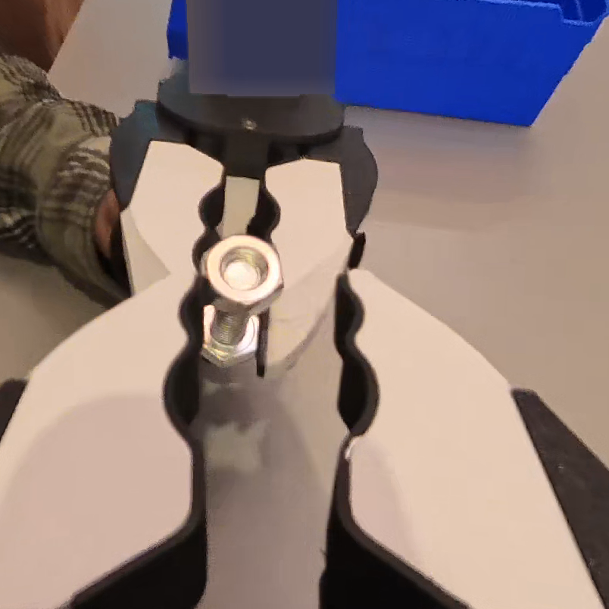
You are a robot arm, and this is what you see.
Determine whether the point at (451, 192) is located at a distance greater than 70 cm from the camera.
No.

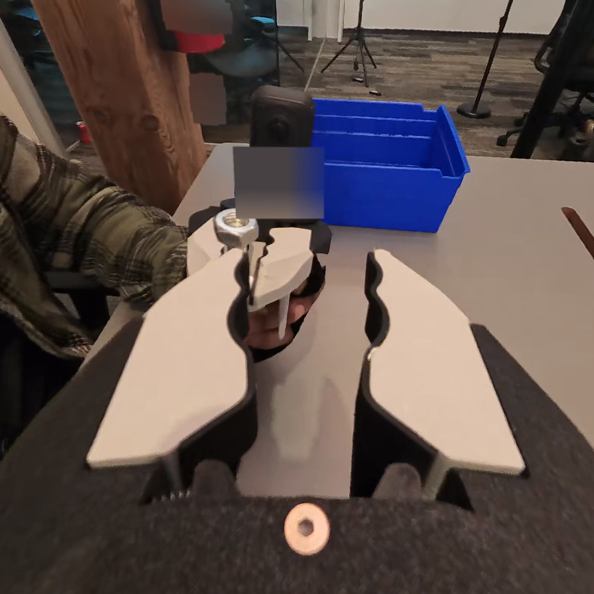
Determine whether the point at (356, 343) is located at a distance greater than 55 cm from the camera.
No.

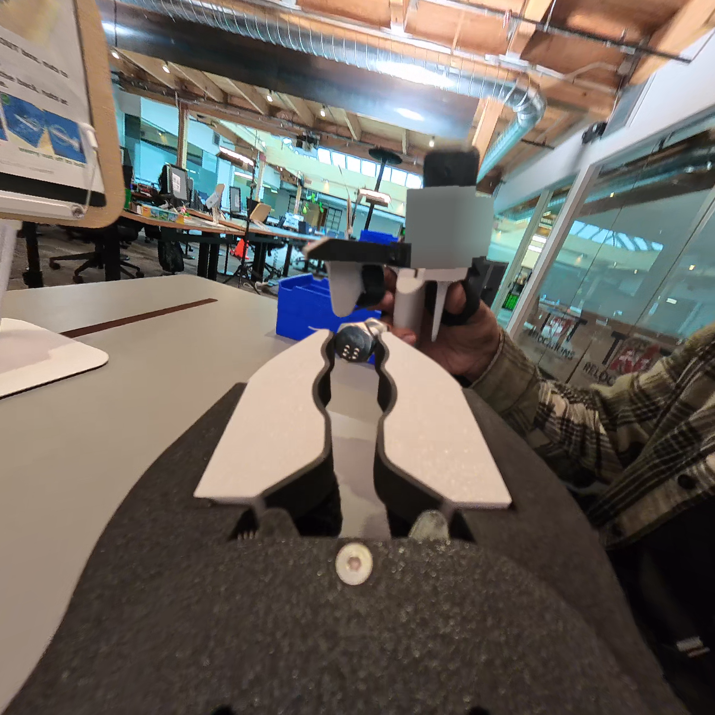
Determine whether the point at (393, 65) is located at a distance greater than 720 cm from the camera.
No.

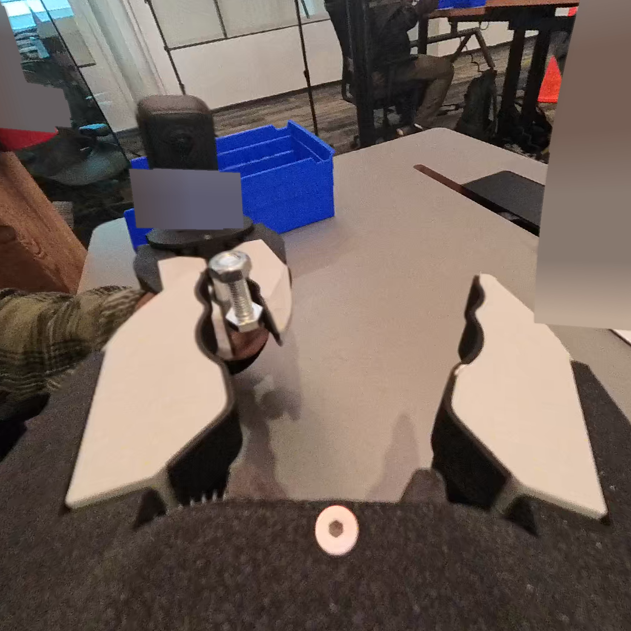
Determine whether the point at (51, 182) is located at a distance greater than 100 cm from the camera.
Yes.

